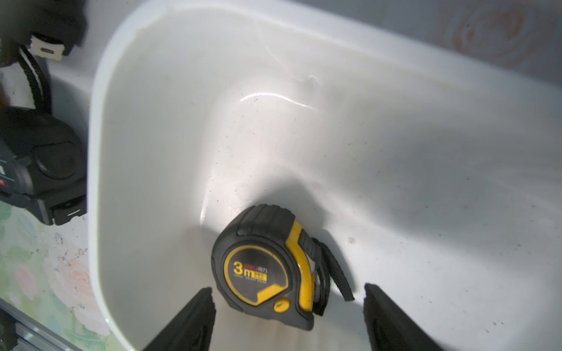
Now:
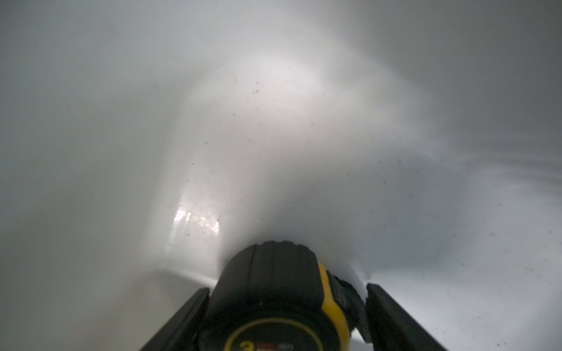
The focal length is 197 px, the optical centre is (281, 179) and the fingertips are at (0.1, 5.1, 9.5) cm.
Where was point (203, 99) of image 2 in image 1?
[222, 107]
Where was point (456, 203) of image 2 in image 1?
[422, 177]
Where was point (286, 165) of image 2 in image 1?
[279, 150]
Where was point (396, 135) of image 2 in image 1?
[359, 122]
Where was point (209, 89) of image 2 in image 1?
[225, 101]
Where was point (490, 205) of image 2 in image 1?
[457, 179]
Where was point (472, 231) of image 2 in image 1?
[443, 203]
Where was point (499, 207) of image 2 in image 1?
[467, 181]
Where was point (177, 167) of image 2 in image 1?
[209, 154]
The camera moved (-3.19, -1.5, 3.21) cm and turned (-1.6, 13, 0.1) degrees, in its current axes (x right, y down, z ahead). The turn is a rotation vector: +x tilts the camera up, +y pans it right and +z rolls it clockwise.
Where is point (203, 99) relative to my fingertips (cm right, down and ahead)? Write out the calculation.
Match in image 1: (222, 107)
Lens distortion: small
Without the rotation = (222, 107) rotated by (1.6, -13, -0.1) degrees = (168, 93)
Parallax in x = 168 − 203 = -35 px
Pixels from centre = 168 − 281 = -113 px
Depth = (focal length × move right − pixels from centre × move ahead) / parallax = (197 × (-3.19) − (-113) × 3.21) / (-35) = (-628.43 − (-362.73)) / (-35) = -265.7 / (-35) = 7.6 cm
Right of the camera ≈ -3.0 cm
Down from the camera ≈ -2.9 cm
Offset = (right, down, depth) − fingertips = (-3.0, -2.9, 7.6) − (0.1, 5.1, 9.5) = (-3.1, -8.0, -1.9) cm
Would closing now pinch that exact spot? no
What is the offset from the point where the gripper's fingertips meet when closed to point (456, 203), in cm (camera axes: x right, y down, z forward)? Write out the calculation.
Match in image 1: (422, 177)
Lens distortion: small
Without the rotation = (422, 177) rotated by (1.6, -13, -0.1) degrees = (363, 172)
Parallax in x = 363 − 456 = -93 px
Pixels from centre = 363 − 281 = 82 px
Depth = (focal length × move right − pixels from centre × move ahead) / parallax = (197 × (-3.19) − 82 × 3.21) / (-93) = (-628.43 − 263.22) / (-93) = -891.65 / (-93) = 9.6 cm
Right of the camera ≈ 8.5 cm
Down from the camera ≈ 1.0 cm
Offset = (right, down, depth) − fingertips = (8.5, 1.0, 9.6) − (0.1, 5.1, 9.5) = (8.4, -4.1, 0.1) cm
Would closing now pinch that exact spot? no
